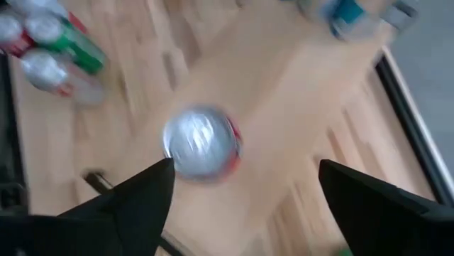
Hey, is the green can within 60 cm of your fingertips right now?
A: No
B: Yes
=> B
